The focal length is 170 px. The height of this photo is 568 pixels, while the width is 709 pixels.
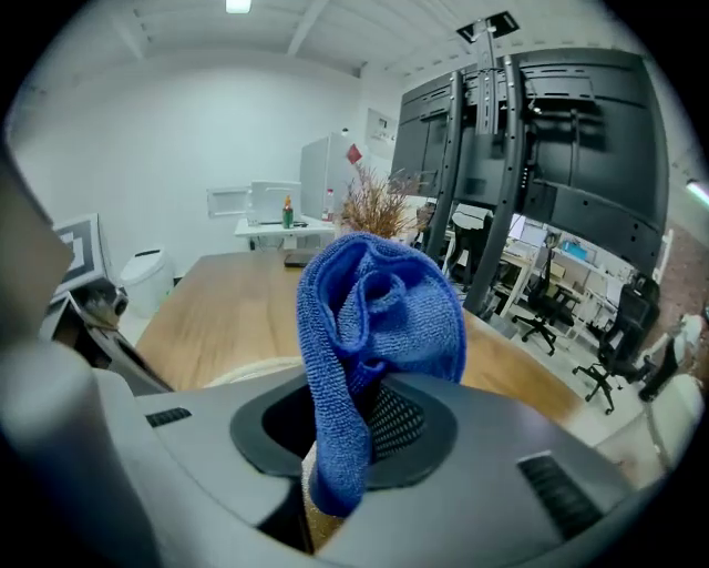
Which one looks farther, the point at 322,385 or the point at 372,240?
the point at 372,240

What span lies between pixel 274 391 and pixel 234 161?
2.094 metres

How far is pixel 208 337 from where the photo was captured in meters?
0.190

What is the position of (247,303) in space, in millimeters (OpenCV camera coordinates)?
(-191, 37, 275)

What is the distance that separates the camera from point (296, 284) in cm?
35.9

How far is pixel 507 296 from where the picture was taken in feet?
5.197

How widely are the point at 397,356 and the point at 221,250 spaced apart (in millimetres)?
2118

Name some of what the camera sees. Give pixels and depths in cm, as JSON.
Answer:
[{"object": "cloth", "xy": [377, 312], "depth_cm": 8.8}]

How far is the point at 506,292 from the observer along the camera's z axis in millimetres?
1600

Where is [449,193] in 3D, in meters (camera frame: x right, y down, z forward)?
(0.324, -0.300, 0.474)

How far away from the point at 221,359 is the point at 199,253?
2033 millimetres

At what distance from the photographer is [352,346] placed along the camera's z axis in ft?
0.254

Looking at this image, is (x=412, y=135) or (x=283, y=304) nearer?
(x=283, y=304)

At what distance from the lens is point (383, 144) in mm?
1702

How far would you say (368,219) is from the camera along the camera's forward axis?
39.0cm

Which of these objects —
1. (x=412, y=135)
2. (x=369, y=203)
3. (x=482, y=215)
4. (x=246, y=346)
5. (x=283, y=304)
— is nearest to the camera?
(x=246, y=346)

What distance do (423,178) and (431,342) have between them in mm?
833

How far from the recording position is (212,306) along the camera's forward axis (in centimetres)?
24.8
